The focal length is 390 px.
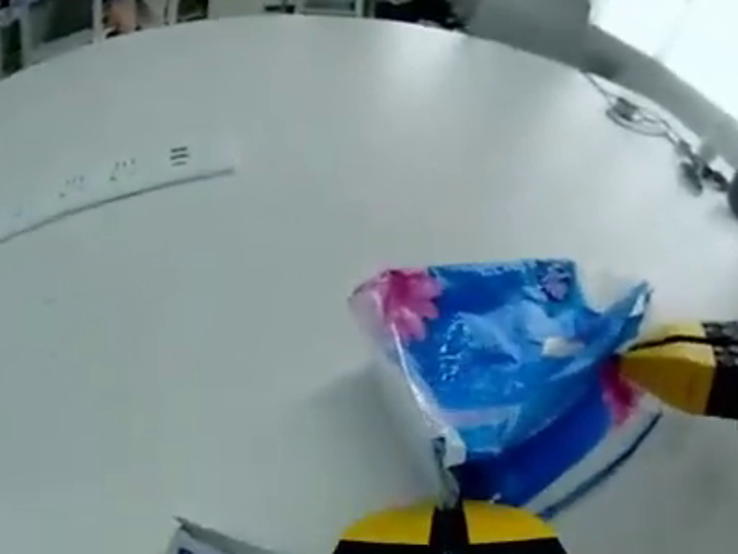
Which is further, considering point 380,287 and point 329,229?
point 329,229

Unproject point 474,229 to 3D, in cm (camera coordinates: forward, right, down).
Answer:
(24.5, 6.7, -3.1)

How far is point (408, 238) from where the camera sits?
0.226 metres

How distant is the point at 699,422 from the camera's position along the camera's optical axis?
16.6 cm

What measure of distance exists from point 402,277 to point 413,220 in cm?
11.4

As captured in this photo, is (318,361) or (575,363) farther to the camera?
(318,361)

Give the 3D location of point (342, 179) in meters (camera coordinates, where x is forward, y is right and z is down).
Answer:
(0.257, -0.018, -0.065)

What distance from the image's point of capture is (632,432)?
0.157 metres

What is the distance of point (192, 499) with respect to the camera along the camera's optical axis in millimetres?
114

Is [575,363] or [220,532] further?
[575,363]

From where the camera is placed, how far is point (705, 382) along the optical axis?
4.40 inches

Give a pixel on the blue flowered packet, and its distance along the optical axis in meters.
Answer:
[506,365], 0.127 meters

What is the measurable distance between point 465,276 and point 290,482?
9.9 centimetres

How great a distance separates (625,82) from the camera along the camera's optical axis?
1.651 m

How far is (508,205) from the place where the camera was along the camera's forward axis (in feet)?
0.898

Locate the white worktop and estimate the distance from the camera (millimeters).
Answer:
(175, 341), 157 millimeters

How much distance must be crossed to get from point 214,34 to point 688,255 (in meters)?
0.710

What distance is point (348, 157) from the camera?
27.8cm

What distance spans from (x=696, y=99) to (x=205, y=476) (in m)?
2.248
